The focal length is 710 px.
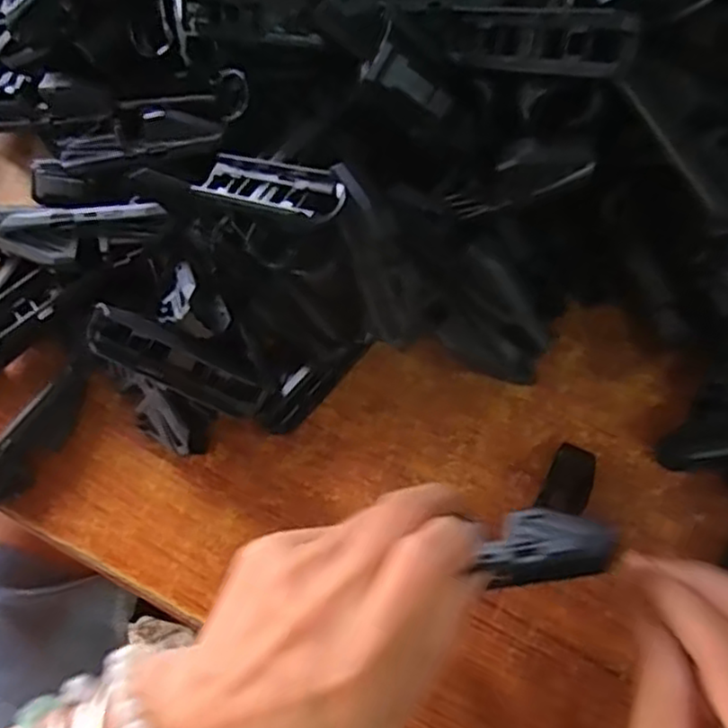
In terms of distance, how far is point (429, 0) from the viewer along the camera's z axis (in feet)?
0.903

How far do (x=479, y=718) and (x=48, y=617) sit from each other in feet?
0.755

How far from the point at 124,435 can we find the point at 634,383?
0.234 m

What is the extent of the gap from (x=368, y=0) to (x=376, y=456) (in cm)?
18.6

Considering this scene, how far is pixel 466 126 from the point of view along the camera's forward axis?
0.898 feet

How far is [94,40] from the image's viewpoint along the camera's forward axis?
0.326m

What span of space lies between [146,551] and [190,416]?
0.061m

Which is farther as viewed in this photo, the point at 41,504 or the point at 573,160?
the point at 41,504

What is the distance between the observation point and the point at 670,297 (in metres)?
0.297

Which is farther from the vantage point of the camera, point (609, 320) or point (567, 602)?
point (609, 320)

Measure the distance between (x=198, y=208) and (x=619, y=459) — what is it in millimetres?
212

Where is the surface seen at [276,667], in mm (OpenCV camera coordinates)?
(-25, 87, 204)

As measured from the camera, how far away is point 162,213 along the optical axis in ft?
0.954

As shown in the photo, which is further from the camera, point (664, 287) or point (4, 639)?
point (4, 639)

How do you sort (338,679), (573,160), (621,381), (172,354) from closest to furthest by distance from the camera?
(338,679)
(573,160)
(172,354)
(621,381)

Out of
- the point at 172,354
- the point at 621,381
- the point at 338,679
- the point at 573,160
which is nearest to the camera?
the point at 338,679

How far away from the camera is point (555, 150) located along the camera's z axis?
0.849ft

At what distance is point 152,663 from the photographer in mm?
238

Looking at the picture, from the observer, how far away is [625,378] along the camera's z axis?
12.87 inches

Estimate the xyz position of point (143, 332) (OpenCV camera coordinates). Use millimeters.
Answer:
(-88, -13, 283)

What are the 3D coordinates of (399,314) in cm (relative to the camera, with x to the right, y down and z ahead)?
(1.4, -2.0, 28.0)

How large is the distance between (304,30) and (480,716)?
0.285 m

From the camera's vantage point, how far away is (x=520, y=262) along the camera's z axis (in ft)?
0.971
